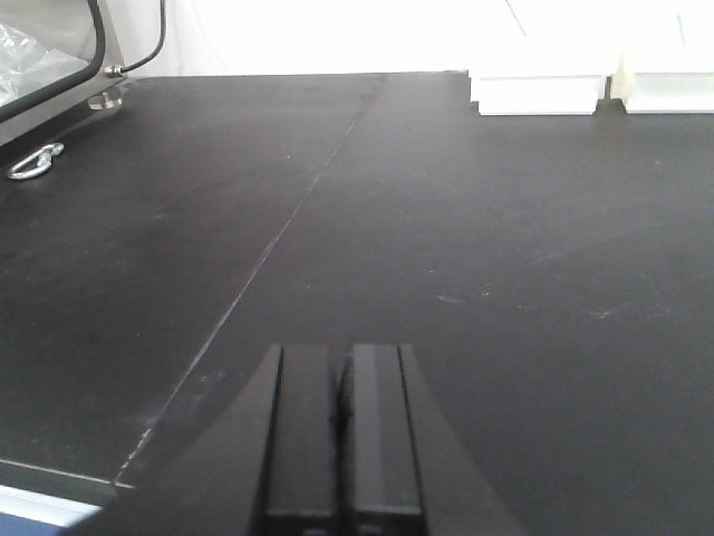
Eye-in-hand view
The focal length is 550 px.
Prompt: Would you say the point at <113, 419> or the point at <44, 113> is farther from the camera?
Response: point at <44, 113>

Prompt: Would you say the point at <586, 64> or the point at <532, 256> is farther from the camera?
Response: point at <586, 64>

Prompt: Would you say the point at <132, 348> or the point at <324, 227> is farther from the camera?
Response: point at <324, 227>

